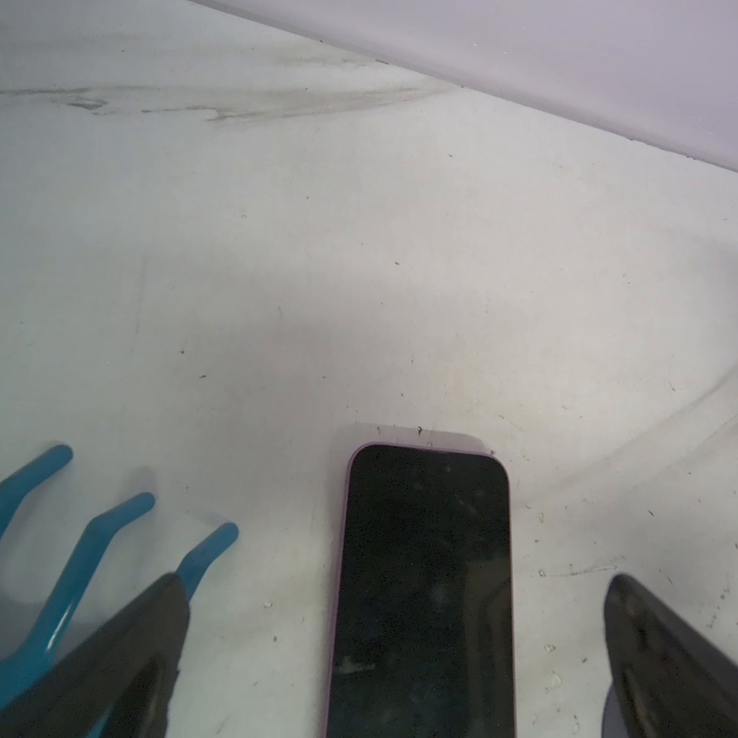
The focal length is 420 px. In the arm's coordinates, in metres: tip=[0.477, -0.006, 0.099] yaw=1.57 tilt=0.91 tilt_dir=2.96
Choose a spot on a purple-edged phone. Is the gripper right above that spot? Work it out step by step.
Purple-edged phone: at (427, 613)
Going straight down, the gripper lands at: (359, 583)
Error right in the picture ≈ 0.026 m
Error up in the picture ≈ -0.010 m
Picture right, in the arm's axes = (cos(yaw), sin(yaw)) = (cos(1.57), sin(1.57)) = (0.001, 1.000)
Picture up, in the arm's axes = (-sin(yaw), cos(yaw)) = (-1.000, 0.001)
Move = error right * picture right + error up * picture up = 0.026 * (0.001, 1.000) + (-0.010) * (-1.000, 0.001) = (0.010, 0.026) m
Target = tip + move = (0.477, -0.006) + (0.010, 0.026) = (0.487, 0.020) m
Distance to move = sqrt(0.010^2 + 0.026^2) = 0.028 m
Lined up (within 0.02 m)? 0.028 >= 0.02, so no
